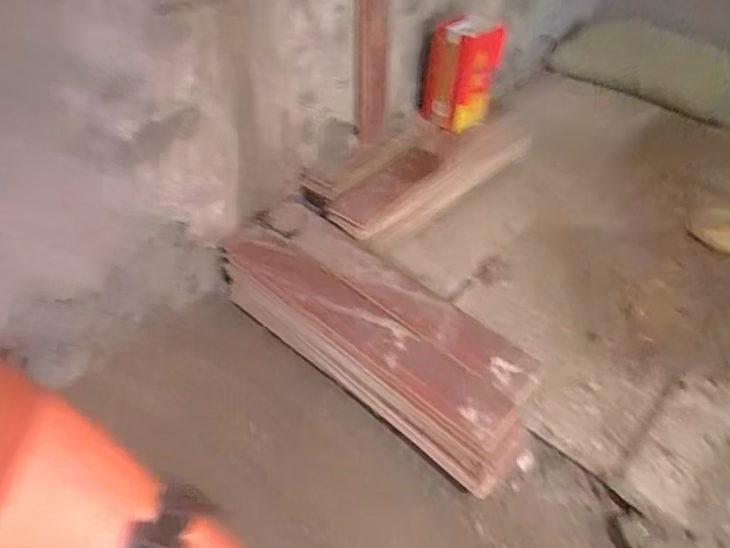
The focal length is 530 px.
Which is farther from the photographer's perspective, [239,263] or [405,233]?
[405,233]

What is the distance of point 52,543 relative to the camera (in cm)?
27.3

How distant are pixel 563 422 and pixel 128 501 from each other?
40.45 inches

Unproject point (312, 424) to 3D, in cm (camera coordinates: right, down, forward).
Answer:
(-11.8, 33.6, 118.7)

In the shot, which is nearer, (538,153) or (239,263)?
(239,263)

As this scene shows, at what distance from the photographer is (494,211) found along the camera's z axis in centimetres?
160.4

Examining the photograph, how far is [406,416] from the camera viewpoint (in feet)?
3.685

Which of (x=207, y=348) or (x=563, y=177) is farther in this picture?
(x=563, y=177)

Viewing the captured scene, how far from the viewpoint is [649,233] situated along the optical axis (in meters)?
1.580

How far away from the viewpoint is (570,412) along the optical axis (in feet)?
3.812

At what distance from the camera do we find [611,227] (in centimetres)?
158.1

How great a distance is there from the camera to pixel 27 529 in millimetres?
270

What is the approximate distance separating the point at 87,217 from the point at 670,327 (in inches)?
54.25

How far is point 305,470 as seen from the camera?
1097mm

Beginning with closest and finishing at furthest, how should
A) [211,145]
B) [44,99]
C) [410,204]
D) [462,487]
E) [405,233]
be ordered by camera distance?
[44,99], [462,487], [211,145], [410,204], [405,233]

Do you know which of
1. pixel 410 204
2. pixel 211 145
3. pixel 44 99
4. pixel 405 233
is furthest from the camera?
pixel 405 233

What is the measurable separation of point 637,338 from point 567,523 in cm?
48.6

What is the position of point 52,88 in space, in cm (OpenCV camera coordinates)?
(-57.3, -34.0, 93.5)

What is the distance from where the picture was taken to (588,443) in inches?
44.28

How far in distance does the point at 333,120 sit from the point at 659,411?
41.58 inches

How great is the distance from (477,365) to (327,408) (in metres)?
0.359

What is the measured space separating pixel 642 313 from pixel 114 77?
1.317 m

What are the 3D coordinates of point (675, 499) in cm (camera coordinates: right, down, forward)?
(58.5, 42.8, 106.3)
